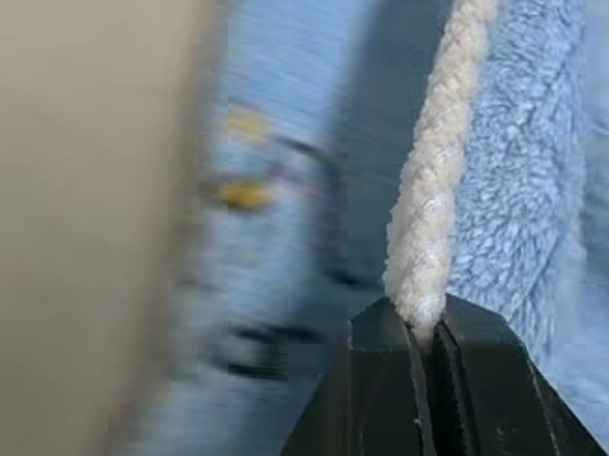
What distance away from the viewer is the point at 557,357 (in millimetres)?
112

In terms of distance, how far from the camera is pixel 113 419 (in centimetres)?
11.2

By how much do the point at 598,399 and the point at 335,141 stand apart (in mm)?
60

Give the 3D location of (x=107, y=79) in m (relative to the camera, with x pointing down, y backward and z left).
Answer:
(-0.028, -0.142, 0.037)

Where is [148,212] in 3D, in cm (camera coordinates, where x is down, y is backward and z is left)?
(-0.3, -12.8, 2.6)

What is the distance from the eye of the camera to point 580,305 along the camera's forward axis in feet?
0.378

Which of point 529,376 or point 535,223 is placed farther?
point 535,223

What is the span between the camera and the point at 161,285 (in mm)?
121

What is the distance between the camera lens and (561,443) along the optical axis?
0.065 meters

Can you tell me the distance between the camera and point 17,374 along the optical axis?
11.9cm

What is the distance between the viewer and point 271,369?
111 mm

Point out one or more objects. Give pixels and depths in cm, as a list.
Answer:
- whitish corded edging (445, 163): 9.8 cm

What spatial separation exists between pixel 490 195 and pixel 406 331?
0.035m

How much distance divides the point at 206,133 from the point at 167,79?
0.015m

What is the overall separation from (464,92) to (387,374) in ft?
0.158

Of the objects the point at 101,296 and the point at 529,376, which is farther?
the point at 101,296

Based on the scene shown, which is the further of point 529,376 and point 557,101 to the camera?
point 557,101

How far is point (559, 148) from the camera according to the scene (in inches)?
4.63
